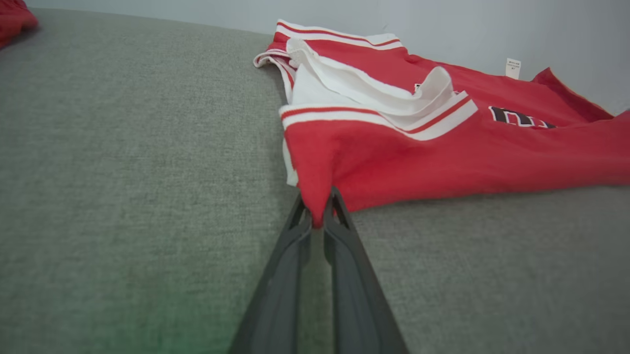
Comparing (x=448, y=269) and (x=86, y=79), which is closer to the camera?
(x=448, y=269)

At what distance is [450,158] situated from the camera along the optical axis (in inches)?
5.66

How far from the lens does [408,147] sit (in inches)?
5.06

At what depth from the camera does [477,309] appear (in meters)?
0.098

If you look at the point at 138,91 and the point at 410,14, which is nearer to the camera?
the point at 138,91

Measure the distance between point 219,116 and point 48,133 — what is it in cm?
8.0

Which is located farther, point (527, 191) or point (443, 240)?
point (527, 191)

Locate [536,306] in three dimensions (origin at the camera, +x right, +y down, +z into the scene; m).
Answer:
(0.103, 0.063, 0.104)

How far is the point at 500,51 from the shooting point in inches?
21.95

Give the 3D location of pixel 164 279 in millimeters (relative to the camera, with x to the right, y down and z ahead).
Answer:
(-51, 38, 82)

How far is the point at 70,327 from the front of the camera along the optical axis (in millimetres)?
68

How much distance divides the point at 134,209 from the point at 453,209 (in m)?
0.152

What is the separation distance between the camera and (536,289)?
11.0 centimetres

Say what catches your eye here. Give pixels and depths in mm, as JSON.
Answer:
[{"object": "red cloth", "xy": [393, 162], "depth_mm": 127}]

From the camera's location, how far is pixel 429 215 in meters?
0.124

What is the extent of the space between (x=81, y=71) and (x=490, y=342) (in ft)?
0.855

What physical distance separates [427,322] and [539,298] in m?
0.065

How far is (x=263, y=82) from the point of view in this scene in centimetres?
17.7
